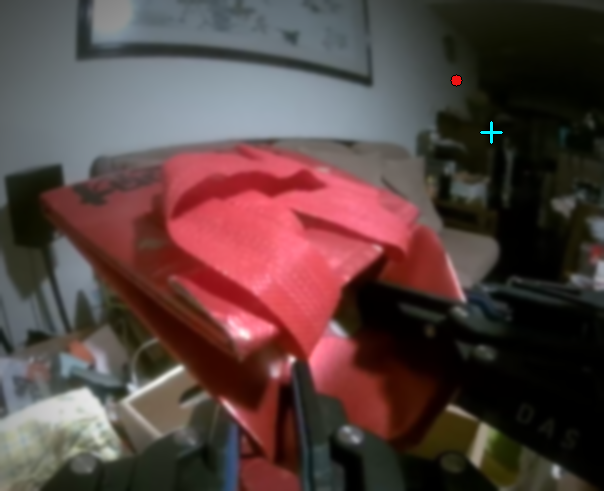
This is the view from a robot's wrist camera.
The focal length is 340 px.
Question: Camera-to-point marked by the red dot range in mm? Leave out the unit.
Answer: 2948

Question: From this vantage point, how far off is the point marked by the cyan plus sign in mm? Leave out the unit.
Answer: 2835

